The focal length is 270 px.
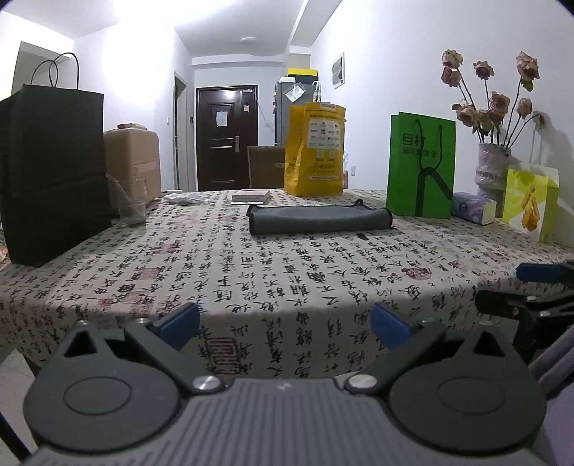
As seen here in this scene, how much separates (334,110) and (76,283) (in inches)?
31.77

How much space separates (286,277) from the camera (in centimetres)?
33.4

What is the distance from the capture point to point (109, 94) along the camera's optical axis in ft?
7.532

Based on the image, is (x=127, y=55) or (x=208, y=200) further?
(x=127, y=55)

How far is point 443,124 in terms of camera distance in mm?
563

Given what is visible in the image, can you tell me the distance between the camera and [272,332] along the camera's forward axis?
0.265 meters

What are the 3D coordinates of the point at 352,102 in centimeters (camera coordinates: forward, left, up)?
(210.4, -58.5, 121.7)

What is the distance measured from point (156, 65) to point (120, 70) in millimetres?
472

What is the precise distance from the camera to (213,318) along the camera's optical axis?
0.255 meters

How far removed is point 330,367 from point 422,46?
153.4 centimetres

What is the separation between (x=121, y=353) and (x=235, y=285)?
237 millimetres

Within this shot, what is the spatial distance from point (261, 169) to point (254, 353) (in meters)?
1.366

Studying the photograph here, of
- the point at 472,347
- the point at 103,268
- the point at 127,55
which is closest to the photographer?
the point at 472,347

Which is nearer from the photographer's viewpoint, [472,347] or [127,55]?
[472,347]

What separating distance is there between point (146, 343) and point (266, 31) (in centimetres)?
425.3

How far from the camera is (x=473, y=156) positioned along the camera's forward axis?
85.8 cm

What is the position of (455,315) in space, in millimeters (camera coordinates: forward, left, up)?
(296, -226, -101)

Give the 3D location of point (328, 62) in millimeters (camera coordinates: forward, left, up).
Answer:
(2594, -488, 2056)

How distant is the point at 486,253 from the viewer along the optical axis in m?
0.402

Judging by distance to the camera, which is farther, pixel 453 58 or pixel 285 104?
pixel 285 104

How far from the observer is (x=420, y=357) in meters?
0.069

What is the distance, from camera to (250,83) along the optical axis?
14.240 ft

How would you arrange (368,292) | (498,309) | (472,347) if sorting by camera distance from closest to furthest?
(472,347) → (498,309) → (368,292)
